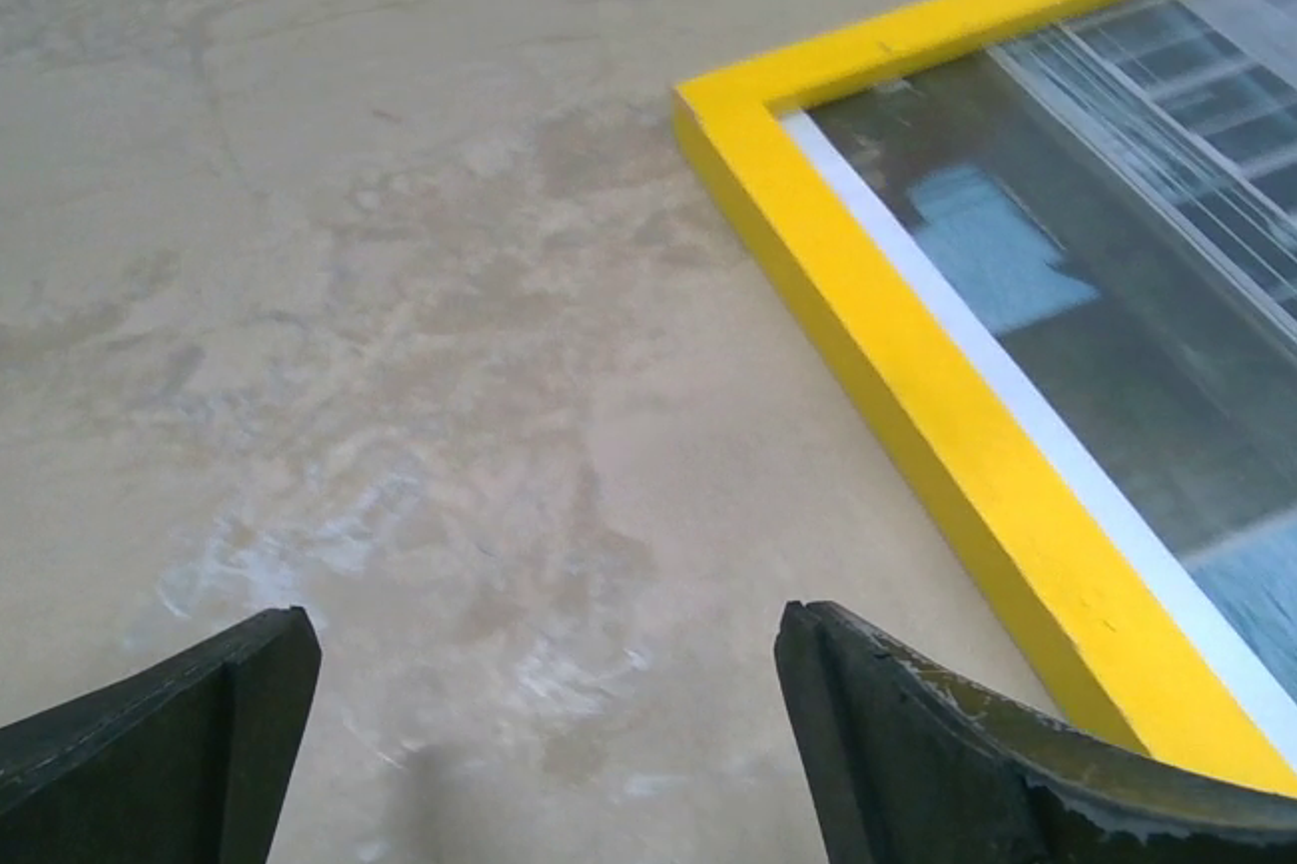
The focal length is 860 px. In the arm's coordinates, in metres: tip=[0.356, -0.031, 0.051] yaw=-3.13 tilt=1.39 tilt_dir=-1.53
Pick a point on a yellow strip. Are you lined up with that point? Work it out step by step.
Yellow strip: at (1138, 691)
Going straight down, the gripper lands at: (583, 701)
Offset right in the image ≈ 0.105 m
Offset up in the image ≈ -0.007 m
Image right, in the arm's axes = (cos(yaw), sin(yaw)) = (cos(-3.13), sin(-3.13)) = (-1.000, -0.012)
Image up, in the arm's axes = (-sin(yaw), cos(yaw)) = (0.012, -1.000)
Move = offset right × image right + offset up × image up = 0.105 × (-1.000, -0.012) + (-0.007) × (0.012, -1.000) = (-0.105, 0.006) m
Target = tip + move = (0.356, -0.031) + (-0.105, 0.006) = (0.251, -0.025) m
Distance to move = √((-0.105)² + 0.006²) = 0.105 m
Lined up (within 0.02 m)? 0.105 ≥ 0.02, so no
